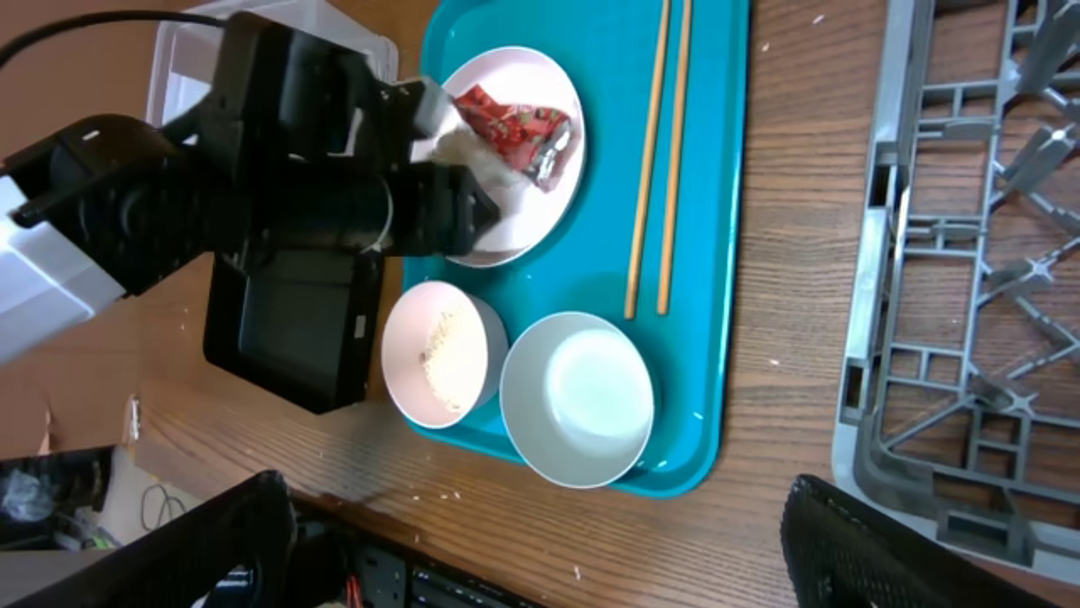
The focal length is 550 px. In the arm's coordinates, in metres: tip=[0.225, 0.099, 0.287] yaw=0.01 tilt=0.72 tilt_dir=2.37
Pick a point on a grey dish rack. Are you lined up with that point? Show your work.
Grey dish rack: at (957, 407)
Going straight down, the gripper lands at: (787, 379)
Gap right in the image: about 0.085 m
Gap up in the image: about -0.010 m
Image right, in the arm's axes = (cos(yaw), sin(yaw)) = (cos(0.01), sin(0.01)) = (1.000, 0.010)
Image up, in the arm's axes = (-sin(yaw), cos(yaw)) = (-0.010, 1.000)
Move = gap right * image right + gap up * image up = 0.085 * (1.000, 0.010) + (-0.010) * (-0.010, 1.000) = (0.085, -0.009) m
Target = tip + move = (0.225, 0.099) + (0.085, -0.009) = (0.310, 0.090) m
Length of the move = sqrt(0.085^2 + (-0.009)^2) = 0.085 m
Lined up (within 0.02 m)? 0.085 >= 0.02, so no
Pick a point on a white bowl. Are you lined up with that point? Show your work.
White bowl: at (579, 404)
Going straight down, the gripper lands at: (787, 379)
Gap right in the image: about -0.146 m
Gap up in the image: about -0.026 m
Image right, in the arm's axes = (cos(yaw), sin(yaw)) = (cos(0.01), sin(0.01)) = (1.000, 0.010)
Image up, in the arm's axes = (-sin(yaw), cos(yaw)) = (-0.010, 1.000)
Move = gap right * image right + gap up * image up = -0.146 * (1.000, 0.010) + (-0.026) * (-0.010, 1.000) = (-0.146, -0.027) m
Target = tip + move = (0.225, 0.099) + (-0.146, -0.027) = (0.079, 0.072) m
Length of the move = sqrt((-0.146)^2 + (-0.027)^2) = 0.148 m
Lined up (within 0.02 m)? 0.148 >= 0.02, so no
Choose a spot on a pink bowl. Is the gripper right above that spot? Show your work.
Pink bowl: at (432, 298)
Going straight down, the gripper lands at: (787, 379)
Gap right in the image: about -0.282 m
Gap up in the image: about 0.059 m
Image right, in the arm's axes = (cos(yaw), sin(yaw)) = (cos(0.01), sin(0.01)) = (1.000, 0.010)
Image up, in the arm's axes = (-sin(yaw), cos(yaw)) = (-0.010, 1.000)
Move = gap right * image right + gap up * image up = -0.282 * (1.000, 0.010) + 0.059 * (-0.010, 1.000) = (-0.283, 0.056) m
Target = tip + move = (0.225, 0.099) + (-0.283, 0.056) = (-0.058, 0.155) m
Length of the move = sqrt((-0.283)^2 + 0.056^2) = 0.288 m
Lined up (within 0.02 m)? 0.288 >= 0.02, so no
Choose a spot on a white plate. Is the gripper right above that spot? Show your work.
White plate: at (515, 73)
Going straight down, the gripper lands at: (787, 379)
Gap right in the image: about -0.204 m
Gap up in the image: about 0.246 m
Image right, in the arm's axes = (cos(yaw), sin(yaw)) = (cos(0.01), sin(0.01)) = (1.000, 0.010)
Image up, in the arm's axes = (-sin(yaw), cos(yaw)) = (-0.010, 1.000)
Move = gap right * image right + gap up * image up = -0.204 * (1.000, 0.010) + 0.246 * (-0.010, 1.000) = (-0.206, 0.244) m
Target = tip + move = (0.225, 0.099) + (-0.206, 0.244) = (0.019, 0.343) m
Length of the move = sqrt((-0.206)^2 + 0.244^2) = 0.319 m
Lined up (within 0.02 m)? 0.319 >= 0.02, so no
